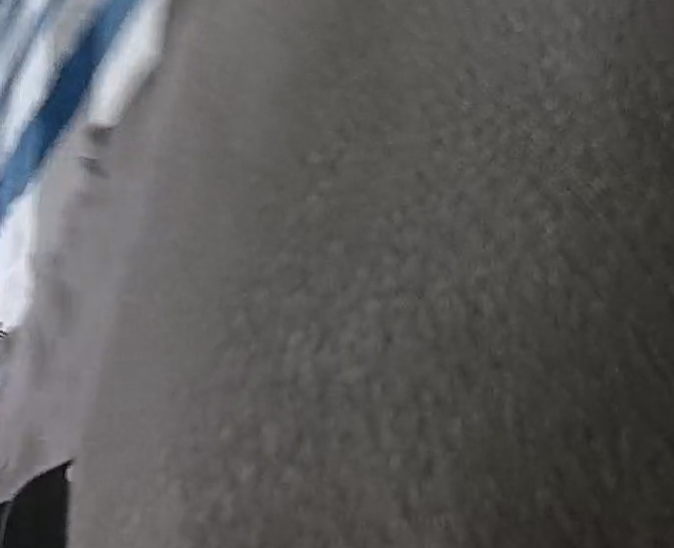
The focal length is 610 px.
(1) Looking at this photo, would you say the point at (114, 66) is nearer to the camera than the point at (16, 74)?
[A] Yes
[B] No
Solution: [A]
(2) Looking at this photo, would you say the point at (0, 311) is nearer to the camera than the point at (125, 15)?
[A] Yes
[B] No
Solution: [B]
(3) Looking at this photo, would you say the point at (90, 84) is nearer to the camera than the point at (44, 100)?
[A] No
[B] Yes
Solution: [B]
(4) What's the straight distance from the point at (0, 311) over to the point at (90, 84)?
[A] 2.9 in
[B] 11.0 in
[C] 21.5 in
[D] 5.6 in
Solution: [B]
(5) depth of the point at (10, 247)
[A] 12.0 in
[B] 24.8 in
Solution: [B]
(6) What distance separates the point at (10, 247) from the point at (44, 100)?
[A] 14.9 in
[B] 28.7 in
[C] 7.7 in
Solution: [C]
